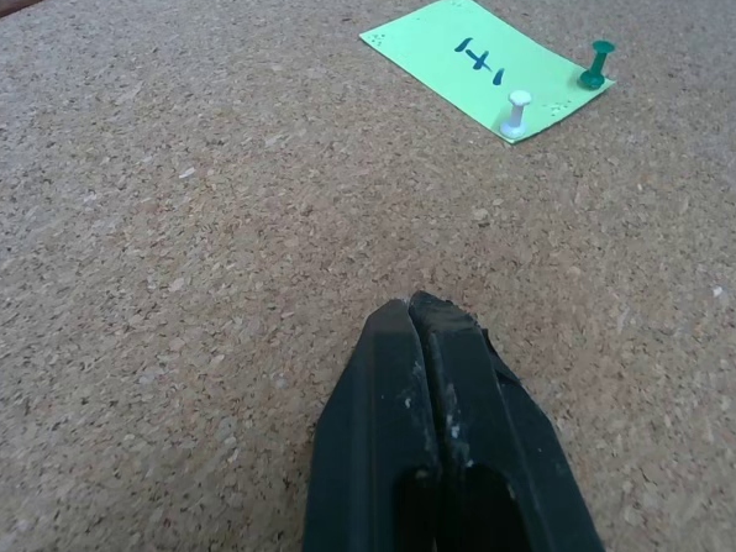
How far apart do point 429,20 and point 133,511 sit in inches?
7.00

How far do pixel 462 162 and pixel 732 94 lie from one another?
0.105m

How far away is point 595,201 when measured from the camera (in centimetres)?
12.9

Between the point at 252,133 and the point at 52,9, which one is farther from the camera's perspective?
the point at 52,9

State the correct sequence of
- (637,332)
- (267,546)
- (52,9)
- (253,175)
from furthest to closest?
(52,9), (253,175), (637,332), (267,546)

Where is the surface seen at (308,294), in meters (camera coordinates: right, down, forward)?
(-0.013, 0.004, 0.108)

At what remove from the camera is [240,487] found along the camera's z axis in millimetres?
84

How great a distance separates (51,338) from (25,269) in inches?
0.82

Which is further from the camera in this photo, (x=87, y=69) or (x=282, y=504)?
(x=87, y=69)

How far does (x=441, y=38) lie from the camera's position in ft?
0.565

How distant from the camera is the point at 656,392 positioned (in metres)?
0.098

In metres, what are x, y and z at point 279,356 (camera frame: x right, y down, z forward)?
(-0.018, 0.016, 0.099)

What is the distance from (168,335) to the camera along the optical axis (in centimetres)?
10.0

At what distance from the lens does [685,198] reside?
0.433 feet

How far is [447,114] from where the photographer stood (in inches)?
5.82

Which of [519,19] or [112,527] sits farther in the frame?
[519,19]

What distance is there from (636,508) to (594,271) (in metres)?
0.053

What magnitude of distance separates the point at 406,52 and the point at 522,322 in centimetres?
10.8

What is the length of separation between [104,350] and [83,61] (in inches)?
4.25

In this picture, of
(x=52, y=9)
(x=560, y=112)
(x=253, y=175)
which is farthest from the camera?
(x=52, y=9)

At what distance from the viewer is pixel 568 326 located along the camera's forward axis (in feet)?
0.348

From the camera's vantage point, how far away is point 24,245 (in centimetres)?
11.2

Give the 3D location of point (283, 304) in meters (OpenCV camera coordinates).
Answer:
(-0.018, 0.006, 0.106)
